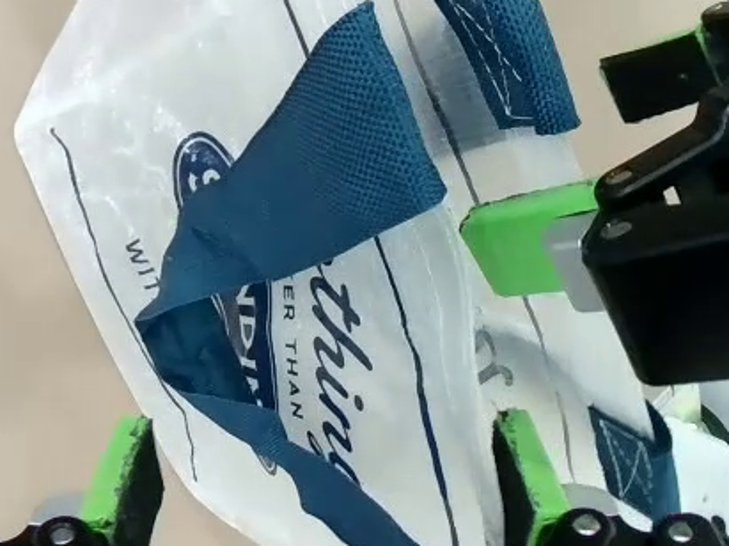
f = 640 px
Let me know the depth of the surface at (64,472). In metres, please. approximately 0.345 m
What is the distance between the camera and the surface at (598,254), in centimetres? approximately 9.8 cm
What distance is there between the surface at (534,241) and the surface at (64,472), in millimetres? approximately 333 mm
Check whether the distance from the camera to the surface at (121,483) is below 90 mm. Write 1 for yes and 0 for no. 0
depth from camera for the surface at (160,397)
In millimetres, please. approximately 343 mm
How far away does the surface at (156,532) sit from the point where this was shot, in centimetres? approximately 37.5 cm
